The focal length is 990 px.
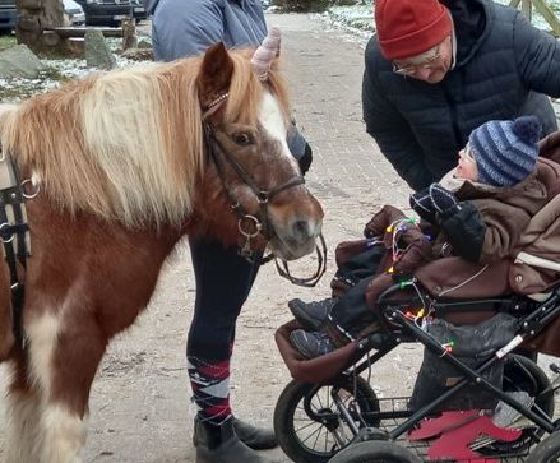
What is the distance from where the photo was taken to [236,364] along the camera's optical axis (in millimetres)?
4745

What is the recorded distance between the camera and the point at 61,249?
3.04 m

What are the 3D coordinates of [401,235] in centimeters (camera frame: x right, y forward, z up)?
(39, 321, -1)

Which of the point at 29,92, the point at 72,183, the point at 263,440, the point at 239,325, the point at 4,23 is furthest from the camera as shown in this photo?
the point at 4,23

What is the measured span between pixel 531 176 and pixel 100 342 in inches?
56.7

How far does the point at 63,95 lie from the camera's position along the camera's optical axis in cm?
316

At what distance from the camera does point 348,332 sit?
320 cm

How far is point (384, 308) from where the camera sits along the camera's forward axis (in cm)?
310

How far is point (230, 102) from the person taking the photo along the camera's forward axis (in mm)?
3019

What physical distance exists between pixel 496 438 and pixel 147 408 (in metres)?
1.60

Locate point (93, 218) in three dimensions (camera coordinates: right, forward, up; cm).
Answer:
(-58, 307, 4)

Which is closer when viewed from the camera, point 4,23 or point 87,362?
point 87,362

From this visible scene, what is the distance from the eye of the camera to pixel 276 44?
3.09 m

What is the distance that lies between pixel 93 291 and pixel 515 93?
63.8 inches

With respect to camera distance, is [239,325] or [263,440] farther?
[239,325]

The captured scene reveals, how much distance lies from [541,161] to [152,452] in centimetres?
190

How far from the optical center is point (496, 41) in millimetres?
3436

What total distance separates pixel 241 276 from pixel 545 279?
3.58 feet

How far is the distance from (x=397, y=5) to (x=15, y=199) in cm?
134

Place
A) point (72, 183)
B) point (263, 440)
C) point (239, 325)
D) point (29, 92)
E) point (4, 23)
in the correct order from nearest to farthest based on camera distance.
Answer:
point (72, 183)
point (263, 440)
point (239, 325)
point (29, 92)
point (4, 23)

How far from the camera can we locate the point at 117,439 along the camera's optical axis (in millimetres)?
4037

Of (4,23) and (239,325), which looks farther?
(4,23)

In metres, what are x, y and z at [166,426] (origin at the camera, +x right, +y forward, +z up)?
(-0.47, 4.14, -0.81)
